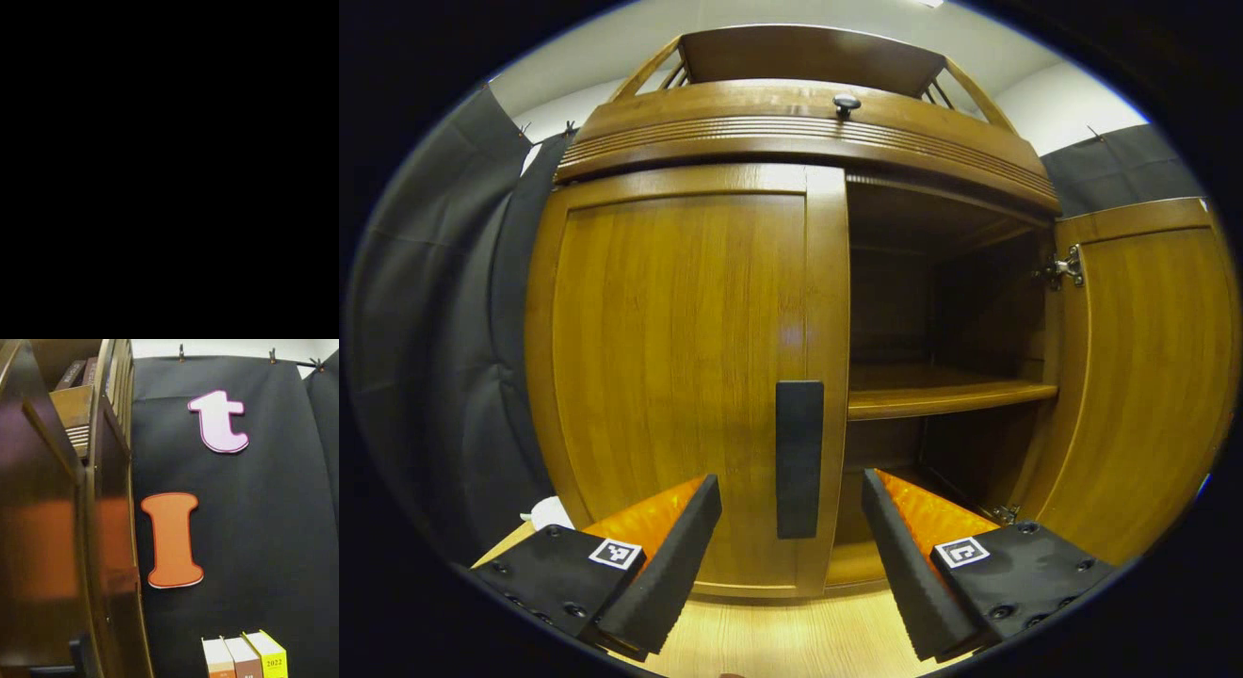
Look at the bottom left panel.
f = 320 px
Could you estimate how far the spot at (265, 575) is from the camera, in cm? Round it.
91 cm
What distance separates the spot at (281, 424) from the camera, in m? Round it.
1.07 m
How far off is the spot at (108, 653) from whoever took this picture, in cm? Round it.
36 cm
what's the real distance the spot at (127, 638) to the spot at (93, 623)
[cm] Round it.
16 cm
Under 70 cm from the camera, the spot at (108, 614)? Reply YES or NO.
YES
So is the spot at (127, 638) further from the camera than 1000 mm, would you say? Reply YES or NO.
NO
